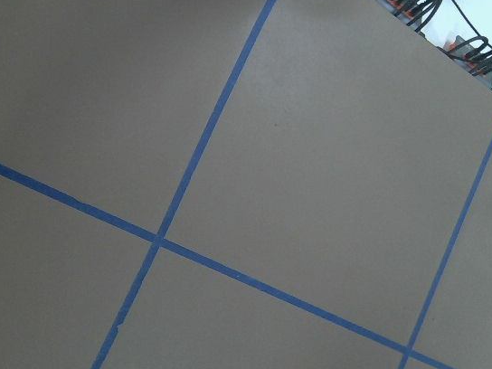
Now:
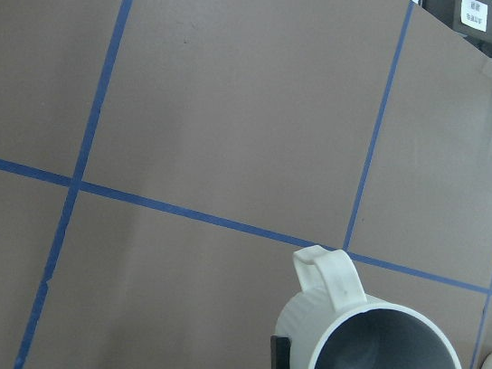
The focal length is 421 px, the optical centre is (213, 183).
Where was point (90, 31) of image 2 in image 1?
[194, 108]
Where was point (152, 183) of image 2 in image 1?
[226, 249]
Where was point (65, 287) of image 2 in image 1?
[132, 334]
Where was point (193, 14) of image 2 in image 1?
[287, 100]
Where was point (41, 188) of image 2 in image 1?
[128, 240]
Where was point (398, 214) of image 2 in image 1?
[473, 319]
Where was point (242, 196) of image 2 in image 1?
[310, 275]
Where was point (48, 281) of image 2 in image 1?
[119, 326]
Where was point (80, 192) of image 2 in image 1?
[160, 248]
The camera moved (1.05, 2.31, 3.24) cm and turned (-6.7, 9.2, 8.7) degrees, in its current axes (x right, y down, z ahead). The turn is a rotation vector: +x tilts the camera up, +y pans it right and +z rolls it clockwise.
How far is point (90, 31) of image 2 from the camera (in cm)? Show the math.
Match in image 1: (194, 108)
Lens distortion: small
Corrected for the turn = (194, 108) rotated by (6.7, -9.2, -8.7) degrees = (108, 63)
Shift in y = 63 − 31 = 32 px
Pixels from centre = 63 − 183 = -120 px
Depth = (focal length × move down − pixels from centre × move ahead) ÷ shift = (421 × 2.31 − (-120) × 3.24) ÷ 32 = (972.51 − (-388.8)) ÷ 32 = 1361.31 ÷ 32 = 42.5 cm
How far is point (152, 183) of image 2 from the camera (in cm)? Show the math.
Match in image 1: (226, 249)
Lens distortion: small
Corrected for the turn = (226, 249) rotated by (6.7, -9.2, -8.7) degrees = (165, 202)
Shift in y = 202 − 183 = 19 px
Pixels from centre = 202 − 183 = 19 px
Depth = (focal length × move down − pixels from centre × move ahead) ÷ shift = (421 × 2.31 − 19 × 3.24) ÷ 19 = (972.51 − 61.56) ÷ 19 = 910.95 ÷ 19 = 47.9 cm
